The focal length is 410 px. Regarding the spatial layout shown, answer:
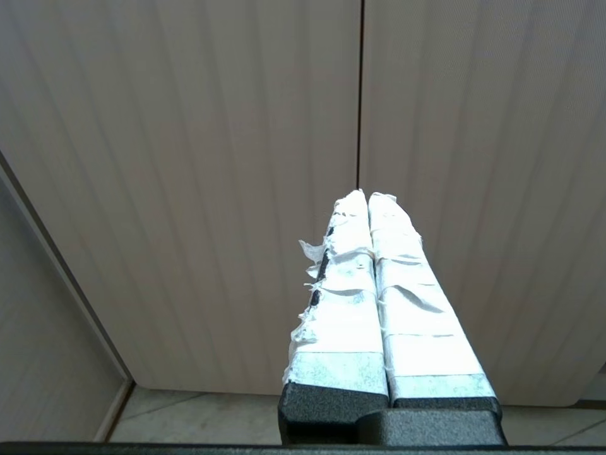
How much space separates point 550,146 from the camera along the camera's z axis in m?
0.41

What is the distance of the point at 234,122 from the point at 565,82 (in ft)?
1.07

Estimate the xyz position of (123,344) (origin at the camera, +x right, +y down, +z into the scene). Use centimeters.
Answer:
(-29.6, 19.4, 69.9)

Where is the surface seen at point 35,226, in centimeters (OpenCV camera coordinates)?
(-36.0, -0.1, 58.0)

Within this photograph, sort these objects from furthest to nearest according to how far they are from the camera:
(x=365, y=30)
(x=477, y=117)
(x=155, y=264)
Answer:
1. (x=155, y=264)
2. (x=477, y=117)
3. (x=365, y=30)

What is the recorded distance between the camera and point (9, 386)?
0.57 metres

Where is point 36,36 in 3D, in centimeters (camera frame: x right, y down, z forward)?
(-24.5, -17.7, 39.9)

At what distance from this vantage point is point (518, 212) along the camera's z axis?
1.541 feet

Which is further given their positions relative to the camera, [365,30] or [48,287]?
[48,287]

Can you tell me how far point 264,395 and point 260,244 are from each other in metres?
0.45

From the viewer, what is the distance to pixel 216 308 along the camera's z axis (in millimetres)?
625

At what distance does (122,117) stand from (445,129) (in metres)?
0.34

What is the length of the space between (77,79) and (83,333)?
0.45 m

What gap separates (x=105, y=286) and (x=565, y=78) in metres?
0.63

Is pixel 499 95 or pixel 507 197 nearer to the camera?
pixel 499 95

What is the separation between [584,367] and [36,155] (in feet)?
2.78

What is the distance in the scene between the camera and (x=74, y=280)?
25.54 inches

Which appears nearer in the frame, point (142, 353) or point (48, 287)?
point (48, 287)

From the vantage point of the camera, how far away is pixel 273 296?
0.60m

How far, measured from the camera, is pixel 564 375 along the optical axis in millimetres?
665

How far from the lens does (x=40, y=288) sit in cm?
61.2

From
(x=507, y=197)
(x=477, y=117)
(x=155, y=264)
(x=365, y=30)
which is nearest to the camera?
(x=365, y=30)

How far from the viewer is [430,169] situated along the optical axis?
0.45 m
